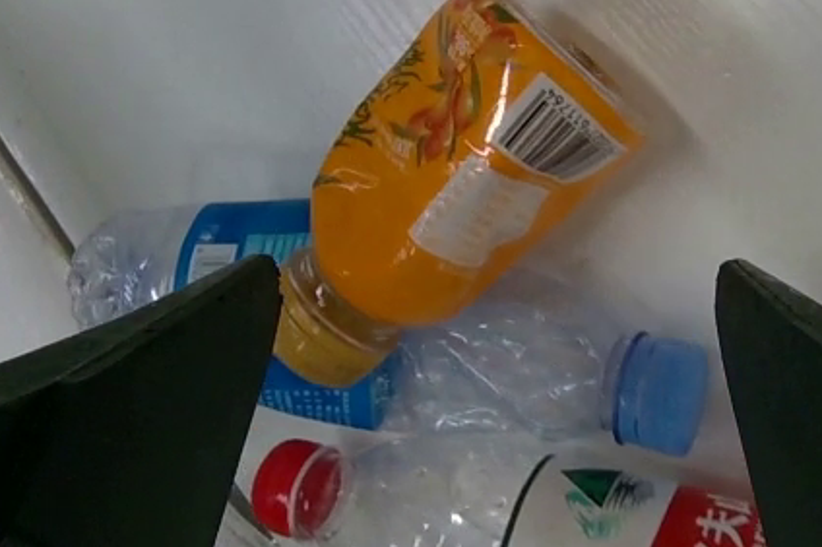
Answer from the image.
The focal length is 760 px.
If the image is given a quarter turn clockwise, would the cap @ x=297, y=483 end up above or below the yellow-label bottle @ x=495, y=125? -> above
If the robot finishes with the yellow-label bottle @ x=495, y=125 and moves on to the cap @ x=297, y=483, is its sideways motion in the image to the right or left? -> left
